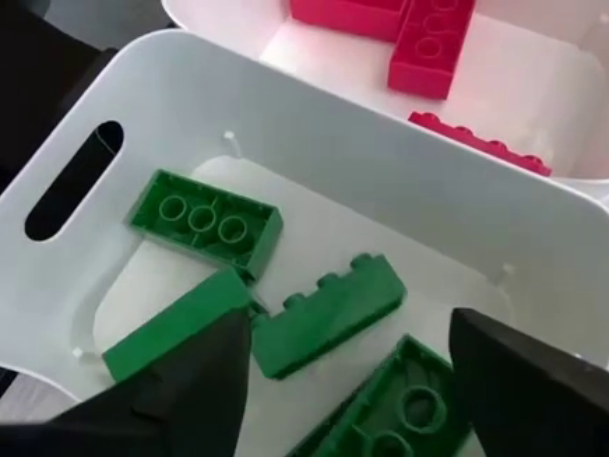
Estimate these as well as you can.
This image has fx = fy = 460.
Depth-wise, along the approach, the small green block seen at (221,294) lies in front of the fingers by 8cm.
Depth-wise, along the approach, the red block seen at (436,27) lies in front of the fingers by 16cm.
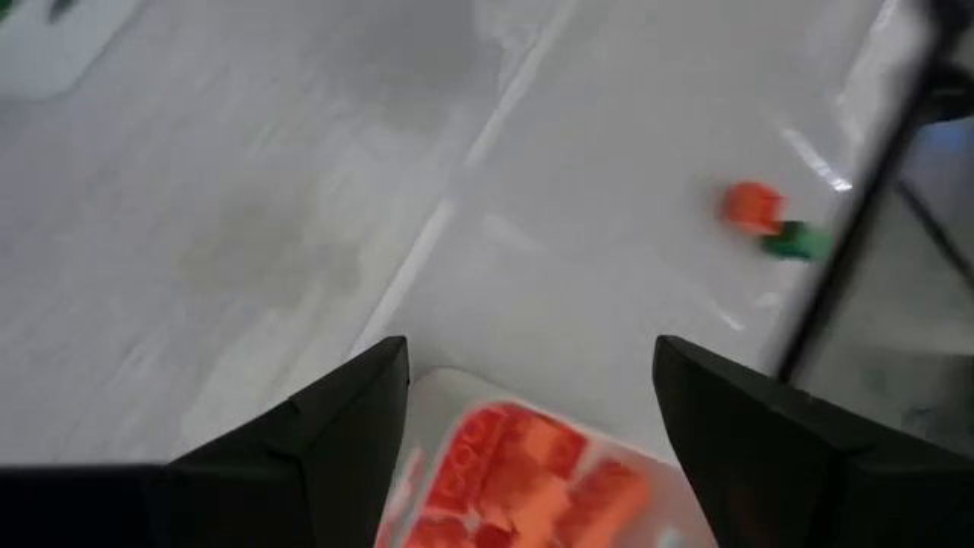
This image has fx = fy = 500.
Depth-wise, along the approach, the orange block seen at (752,200) lies in front of the fingers by 28cm.
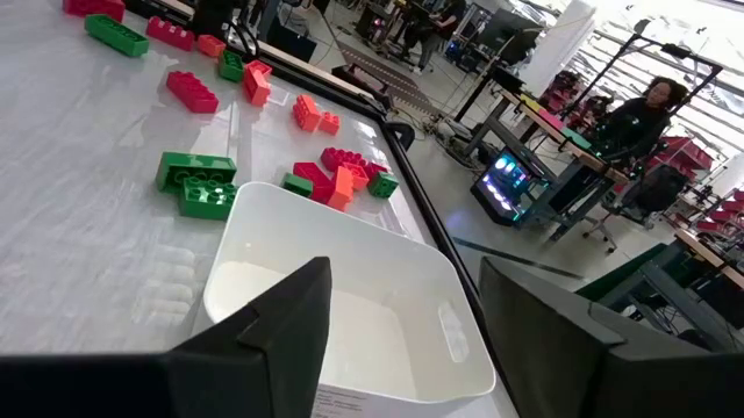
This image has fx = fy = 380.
Depth-wise, along the approach, the orange block seen at (342,196) lies in front of the fingers by 33cm.
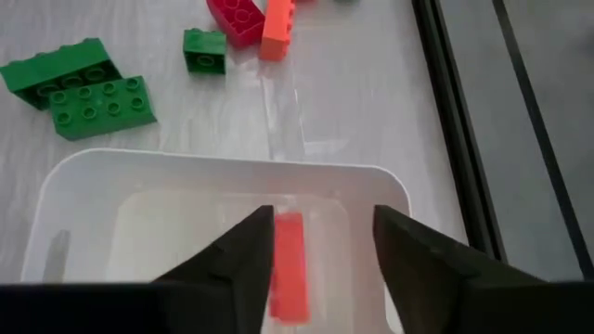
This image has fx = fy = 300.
Depth-wise, along the approach, the green brick seen at (205,44) lies in front of the fingers by 16cm.
